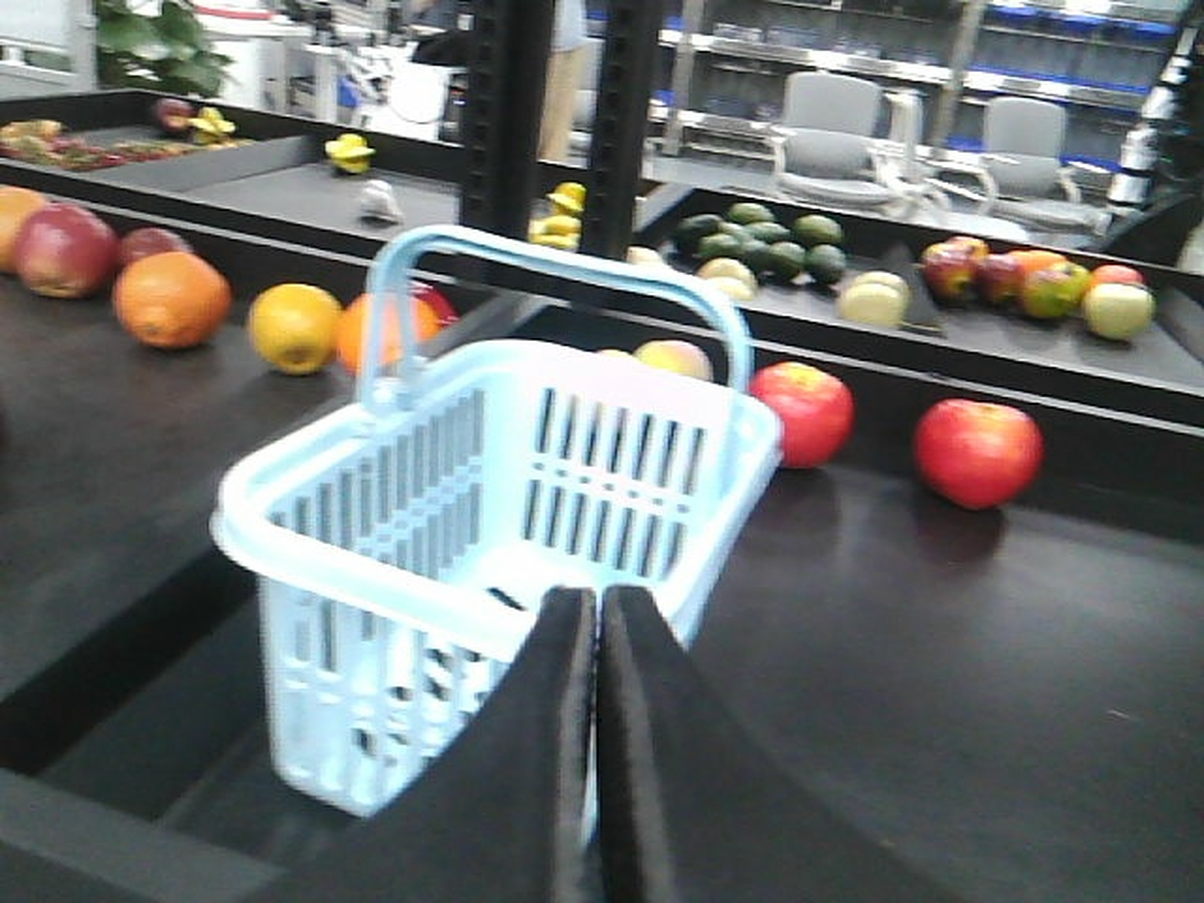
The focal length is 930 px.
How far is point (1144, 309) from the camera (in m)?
1.321
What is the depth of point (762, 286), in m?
1.381
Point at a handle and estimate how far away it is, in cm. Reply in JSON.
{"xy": [390, 271], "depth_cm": 43.5}
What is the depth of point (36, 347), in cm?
86.9
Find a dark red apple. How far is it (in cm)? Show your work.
Position in the image: (998, 273)
Edge pixels: (999, 254), (999, 303)
Apparent span = 303 − 254 = 49 px
Real span ≈ 7.5 cm
Depth = focal length × real span / apparent span = 930 × 7.5 / 49 = 142.3 cm
